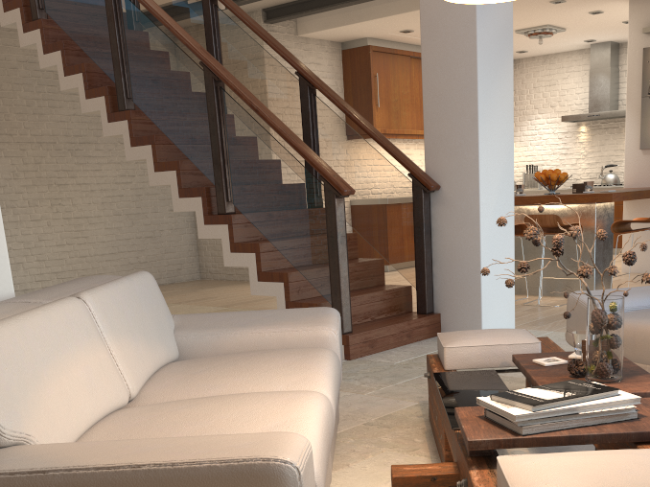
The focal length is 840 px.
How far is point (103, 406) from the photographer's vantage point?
8.36 ft

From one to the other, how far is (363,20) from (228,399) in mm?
7888

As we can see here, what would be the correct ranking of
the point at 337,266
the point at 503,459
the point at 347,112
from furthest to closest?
the point at 347,112, the point at 337,266, the point at 503,459

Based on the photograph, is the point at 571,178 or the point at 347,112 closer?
the point at 347,112

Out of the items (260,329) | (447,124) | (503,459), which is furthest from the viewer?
(447,124)

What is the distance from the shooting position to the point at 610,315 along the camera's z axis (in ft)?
8.60

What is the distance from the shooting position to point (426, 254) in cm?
594

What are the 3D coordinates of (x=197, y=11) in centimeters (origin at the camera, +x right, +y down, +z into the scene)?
(-100, -181, 736)

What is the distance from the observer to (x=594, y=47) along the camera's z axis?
12036 millimetres

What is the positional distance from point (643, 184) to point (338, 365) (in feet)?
22.4

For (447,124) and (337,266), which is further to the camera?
(447,124)

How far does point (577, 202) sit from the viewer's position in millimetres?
7031

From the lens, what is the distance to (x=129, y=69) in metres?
6.56

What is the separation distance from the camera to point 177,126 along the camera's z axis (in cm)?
626

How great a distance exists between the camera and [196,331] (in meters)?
3.64

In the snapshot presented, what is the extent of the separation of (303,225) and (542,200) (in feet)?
8.71

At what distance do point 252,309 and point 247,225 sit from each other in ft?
7.15

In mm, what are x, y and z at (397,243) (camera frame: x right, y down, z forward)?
(522, 0, 6138)

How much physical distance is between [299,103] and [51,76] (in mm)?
4395

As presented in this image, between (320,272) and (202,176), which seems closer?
(320,272)

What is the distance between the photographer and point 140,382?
2.95m

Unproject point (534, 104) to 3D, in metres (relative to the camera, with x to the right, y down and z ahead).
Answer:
(3.15, -2.04, 13.04)

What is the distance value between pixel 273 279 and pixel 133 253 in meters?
5.37
